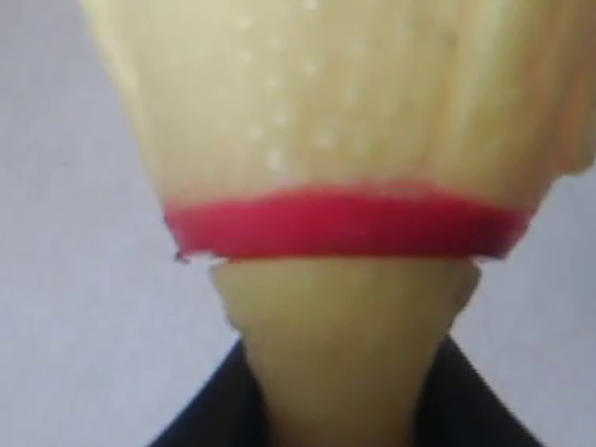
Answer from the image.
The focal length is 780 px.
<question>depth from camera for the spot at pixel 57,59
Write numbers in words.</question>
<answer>Eleven inches.</answer>
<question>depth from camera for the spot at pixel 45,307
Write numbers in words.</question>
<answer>Eleven inches.</answer>
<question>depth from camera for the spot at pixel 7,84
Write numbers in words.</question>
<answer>Eleven inches.</answer>
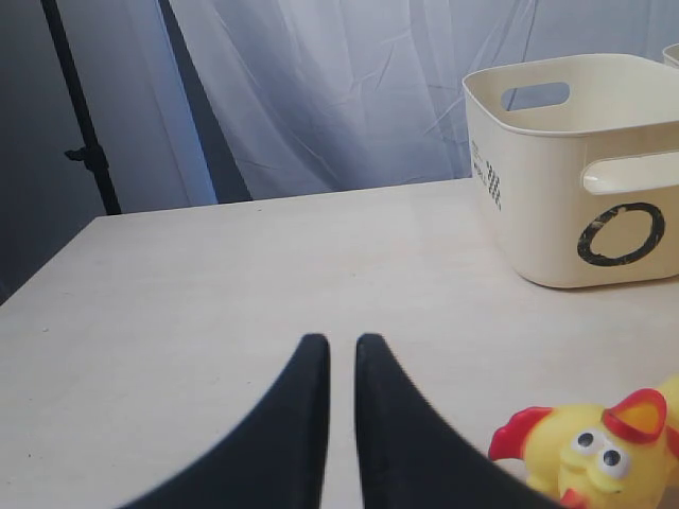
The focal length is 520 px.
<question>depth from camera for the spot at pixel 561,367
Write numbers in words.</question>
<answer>Fifteen inches.</answer>
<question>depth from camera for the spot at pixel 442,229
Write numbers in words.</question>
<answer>Twenty-three inches.</answer>
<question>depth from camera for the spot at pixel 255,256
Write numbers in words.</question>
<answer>Twenty-three inches.</answer>
